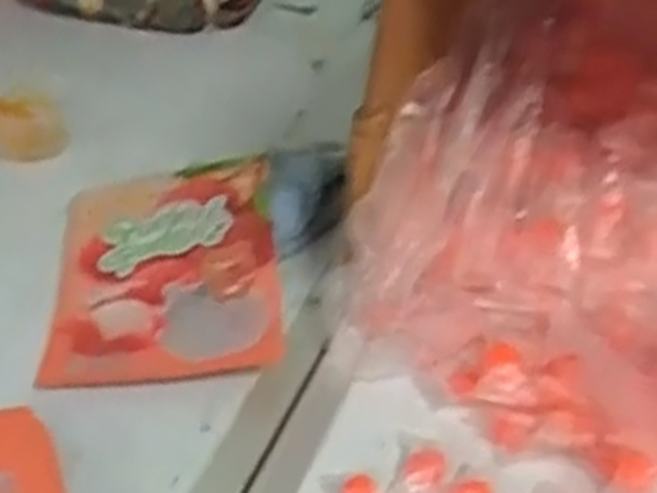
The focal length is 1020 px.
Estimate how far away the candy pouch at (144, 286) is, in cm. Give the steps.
Edges: (58, 276), (280, 276)
Actual span ≈ 15.4 cm
Span in pixels = 280 − 58 = 222 px
Depth = focal length × actual span / span in pixels = 1020 × 15.4 / 222 = 70.8 cm
